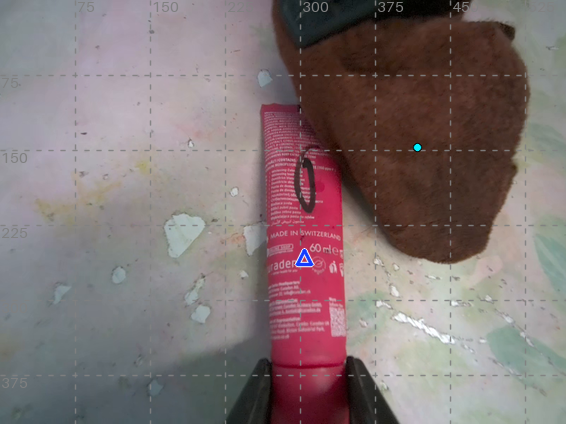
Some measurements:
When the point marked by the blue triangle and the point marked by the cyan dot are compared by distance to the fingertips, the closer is the point marked by the blue triangle.
